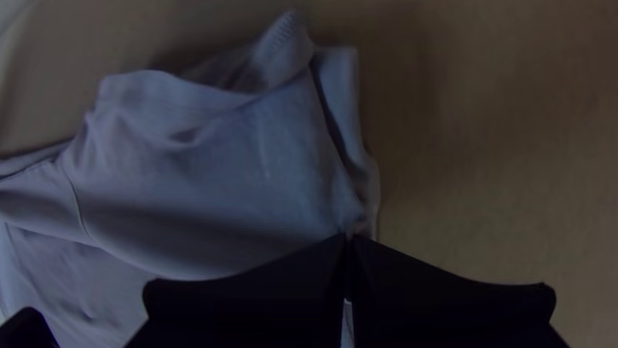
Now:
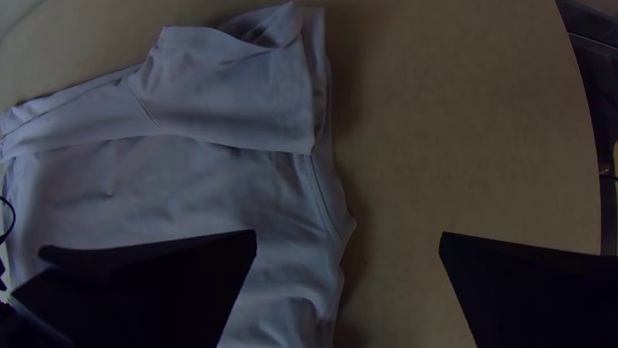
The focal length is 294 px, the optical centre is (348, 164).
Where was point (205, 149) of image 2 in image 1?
hidden
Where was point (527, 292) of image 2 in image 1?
on the gripper
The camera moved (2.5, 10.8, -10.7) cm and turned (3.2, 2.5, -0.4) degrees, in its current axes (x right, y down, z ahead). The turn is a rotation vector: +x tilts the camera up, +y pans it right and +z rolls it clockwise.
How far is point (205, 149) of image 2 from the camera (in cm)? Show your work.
In image 1: hidden, so can't triangulate
Depth by eye ≈ 23.9 cm
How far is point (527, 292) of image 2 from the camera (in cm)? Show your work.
In image 1: it moves with the camera, so can't triangulate
Depth by eye ≈ 5.6 cm
